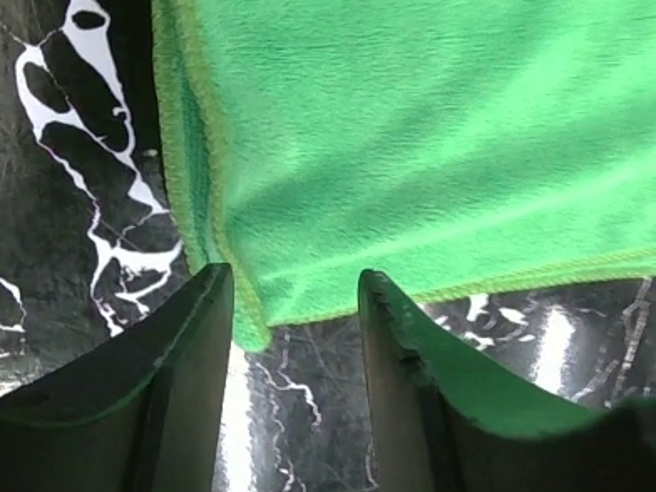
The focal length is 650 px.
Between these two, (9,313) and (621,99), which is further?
(621,99)

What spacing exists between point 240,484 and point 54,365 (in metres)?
0.092

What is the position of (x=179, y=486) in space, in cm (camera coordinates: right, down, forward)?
(-2.1, 3.3, 9.2)

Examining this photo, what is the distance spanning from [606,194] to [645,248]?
35 millimetres

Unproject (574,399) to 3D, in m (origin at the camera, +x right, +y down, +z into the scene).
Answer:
(0.111, 0.068, 0.302)

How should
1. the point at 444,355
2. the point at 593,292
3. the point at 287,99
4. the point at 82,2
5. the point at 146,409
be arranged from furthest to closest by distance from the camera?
the point at 593,292 > the point at 287,99 > the point at 82,2 > the point at 444,355 > the point at 146,409

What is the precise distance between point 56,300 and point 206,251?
0.045 metres

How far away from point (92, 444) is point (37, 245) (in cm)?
13.4

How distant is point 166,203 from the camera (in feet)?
0.594

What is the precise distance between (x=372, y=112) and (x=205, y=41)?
5.4 centimetres

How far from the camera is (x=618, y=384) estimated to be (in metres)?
0.308

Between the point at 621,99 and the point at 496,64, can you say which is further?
the point at 621,99

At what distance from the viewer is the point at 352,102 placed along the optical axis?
181 mm

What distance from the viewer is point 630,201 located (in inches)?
9.42

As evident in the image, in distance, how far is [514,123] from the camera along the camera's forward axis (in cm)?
20.3

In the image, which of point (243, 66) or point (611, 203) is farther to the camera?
point (611, 203)

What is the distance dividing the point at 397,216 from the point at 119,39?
0.095 metres

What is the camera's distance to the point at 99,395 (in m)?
0.075

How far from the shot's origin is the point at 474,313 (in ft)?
0.815

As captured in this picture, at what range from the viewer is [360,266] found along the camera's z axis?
206mm

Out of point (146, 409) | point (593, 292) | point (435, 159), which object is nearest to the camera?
point (146, 409)

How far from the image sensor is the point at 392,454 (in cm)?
10.3

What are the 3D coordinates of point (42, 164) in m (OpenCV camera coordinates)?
(-0.073, -0.021, 0.163)
